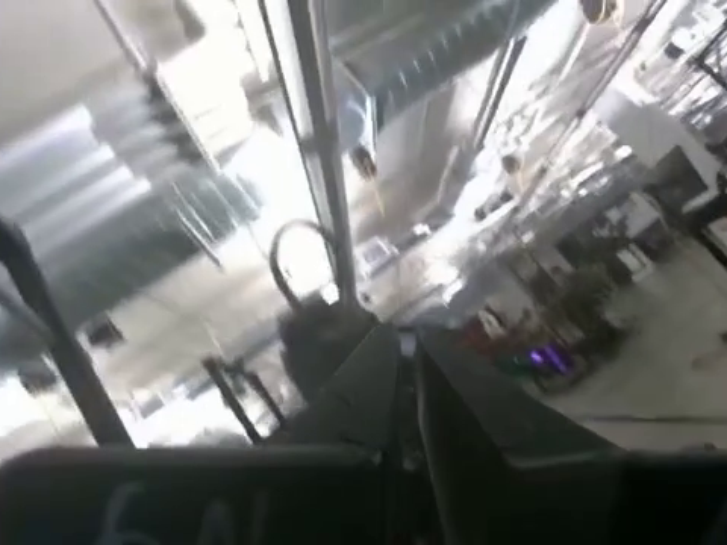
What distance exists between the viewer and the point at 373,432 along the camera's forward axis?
0.06 meters

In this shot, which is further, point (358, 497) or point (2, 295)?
point (2, 295)

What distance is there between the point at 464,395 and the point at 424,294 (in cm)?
460.7

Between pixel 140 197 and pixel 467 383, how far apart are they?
7.659ft

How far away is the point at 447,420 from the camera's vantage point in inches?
3.30

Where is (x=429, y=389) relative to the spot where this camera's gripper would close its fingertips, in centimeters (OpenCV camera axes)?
(0.1, 0.3, -2.1)

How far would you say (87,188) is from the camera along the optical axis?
77.37 inches

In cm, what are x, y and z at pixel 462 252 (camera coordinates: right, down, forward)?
(93.2, -19.1, 459.6)

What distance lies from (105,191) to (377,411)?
2.27m

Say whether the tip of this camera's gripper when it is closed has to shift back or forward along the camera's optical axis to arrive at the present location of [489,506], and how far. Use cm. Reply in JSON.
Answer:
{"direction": "back", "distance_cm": 4.3}

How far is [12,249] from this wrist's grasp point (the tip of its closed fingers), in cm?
86.7

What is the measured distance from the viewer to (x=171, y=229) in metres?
2.42

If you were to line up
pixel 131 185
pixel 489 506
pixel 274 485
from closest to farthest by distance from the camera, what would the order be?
1. pixel 274 485
2. pixel 489 506
3. pixel 131 185

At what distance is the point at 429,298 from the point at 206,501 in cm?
465.1

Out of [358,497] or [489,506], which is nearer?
[358,497]

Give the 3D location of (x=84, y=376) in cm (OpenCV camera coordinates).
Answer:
(-42.9, 16.0, 74.5)

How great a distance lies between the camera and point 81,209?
202.7 cm

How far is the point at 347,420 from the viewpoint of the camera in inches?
2.47

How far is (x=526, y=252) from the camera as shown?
4497 mm

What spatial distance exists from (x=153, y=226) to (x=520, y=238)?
10.738ft

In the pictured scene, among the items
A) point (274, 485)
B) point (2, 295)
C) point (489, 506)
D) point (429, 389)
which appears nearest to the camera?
point (274, 485)

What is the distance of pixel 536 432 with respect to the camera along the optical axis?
61 mm

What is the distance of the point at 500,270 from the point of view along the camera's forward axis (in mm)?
4545

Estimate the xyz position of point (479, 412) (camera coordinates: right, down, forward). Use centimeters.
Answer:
(1.6, 1.9, 6.8)

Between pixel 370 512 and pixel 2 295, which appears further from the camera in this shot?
pixel 2 295
